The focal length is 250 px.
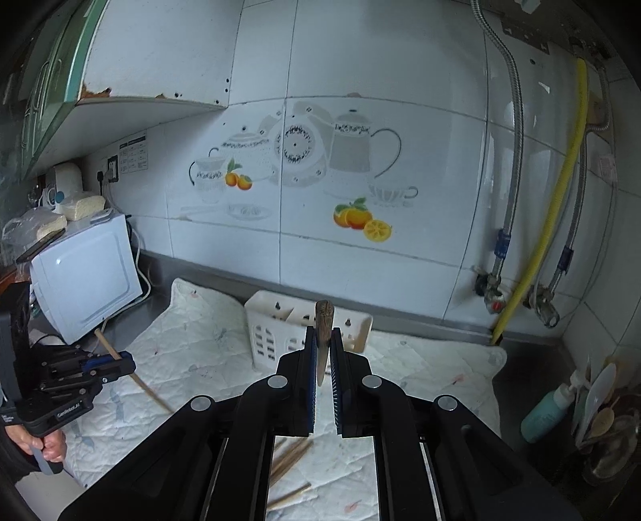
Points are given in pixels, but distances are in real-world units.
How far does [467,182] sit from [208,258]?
553 mm

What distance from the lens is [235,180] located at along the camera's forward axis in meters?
0.436

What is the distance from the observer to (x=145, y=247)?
615mm

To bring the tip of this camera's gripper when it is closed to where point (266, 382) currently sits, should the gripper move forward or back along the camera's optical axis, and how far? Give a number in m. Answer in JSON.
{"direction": "back", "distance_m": 0.051}

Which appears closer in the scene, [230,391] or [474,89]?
[474,89]

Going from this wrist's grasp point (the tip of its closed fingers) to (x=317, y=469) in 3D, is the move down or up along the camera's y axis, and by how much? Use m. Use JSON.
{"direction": "down", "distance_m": 0.240}

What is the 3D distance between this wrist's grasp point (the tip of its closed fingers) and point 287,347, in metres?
0.260

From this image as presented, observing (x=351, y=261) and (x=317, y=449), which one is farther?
(x=351, y=261)

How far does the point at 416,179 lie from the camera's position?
34.1cm

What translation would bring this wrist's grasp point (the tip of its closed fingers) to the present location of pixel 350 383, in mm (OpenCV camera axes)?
(10, 3, -48)

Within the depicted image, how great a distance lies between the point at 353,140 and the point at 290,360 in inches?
14.00

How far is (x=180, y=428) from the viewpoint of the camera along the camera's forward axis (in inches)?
2.06

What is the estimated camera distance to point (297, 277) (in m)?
0.485

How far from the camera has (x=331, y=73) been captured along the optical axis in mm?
303

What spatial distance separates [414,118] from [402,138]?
0.040 meters

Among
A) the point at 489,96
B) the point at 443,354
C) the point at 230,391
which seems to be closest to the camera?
the point at 489,96

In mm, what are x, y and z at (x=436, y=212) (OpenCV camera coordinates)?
(185, -96, 352)

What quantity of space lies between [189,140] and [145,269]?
0.428m

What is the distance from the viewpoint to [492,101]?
240 millimetres

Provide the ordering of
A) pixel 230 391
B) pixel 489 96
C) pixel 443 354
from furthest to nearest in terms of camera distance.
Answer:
pixel 443 354
pixel 230 391
pixel 489 96

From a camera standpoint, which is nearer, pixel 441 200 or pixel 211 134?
pixel 441 200

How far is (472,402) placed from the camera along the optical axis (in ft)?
1.182

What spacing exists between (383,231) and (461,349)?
0.875ft

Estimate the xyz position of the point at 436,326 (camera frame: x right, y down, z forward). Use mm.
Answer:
(214, 97, 410)

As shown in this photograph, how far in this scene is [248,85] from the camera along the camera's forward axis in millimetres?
344

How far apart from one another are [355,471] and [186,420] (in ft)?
1.081

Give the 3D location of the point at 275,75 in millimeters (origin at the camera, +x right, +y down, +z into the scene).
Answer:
(-78, -345, 326)
